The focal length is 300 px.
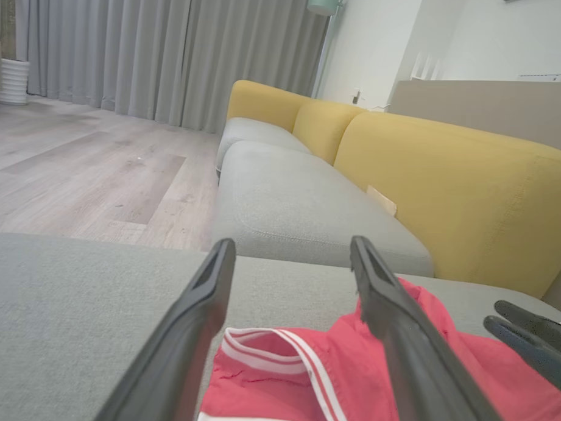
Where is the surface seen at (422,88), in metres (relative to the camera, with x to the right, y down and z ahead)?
(0.756, -0.654, 1.570)

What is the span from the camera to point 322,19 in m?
3.384

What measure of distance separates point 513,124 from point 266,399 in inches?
48.47

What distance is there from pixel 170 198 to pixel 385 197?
3.441 feet

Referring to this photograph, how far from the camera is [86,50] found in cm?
312.3

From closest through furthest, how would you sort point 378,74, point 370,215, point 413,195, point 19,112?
point 370,215 → point 413,195 → point 378,74 → point 19,112

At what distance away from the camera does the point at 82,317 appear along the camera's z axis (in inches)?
10.96

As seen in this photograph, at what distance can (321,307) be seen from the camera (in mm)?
369

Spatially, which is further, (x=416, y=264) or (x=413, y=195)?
(x=413, y=195)

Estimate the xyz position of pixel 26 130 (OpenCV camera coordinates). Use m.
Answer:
(-1.696, -0.538, 1.995)

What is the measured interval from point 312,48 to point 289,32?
31.3 cm

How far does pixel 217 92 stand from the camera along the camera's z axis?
349.9 centimetres

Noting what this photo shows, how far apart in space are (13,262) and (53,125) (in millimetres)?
2508

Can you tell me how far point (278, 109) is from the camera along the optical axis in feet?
9.191

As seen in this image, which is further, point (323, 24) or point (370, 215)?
point (323, 24)

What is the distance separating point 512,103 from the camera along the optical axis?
1.031 m

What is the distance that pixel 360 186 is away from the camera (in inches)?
53.29

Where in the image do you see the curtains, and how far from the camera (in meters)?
(145,50), 3.213 meters
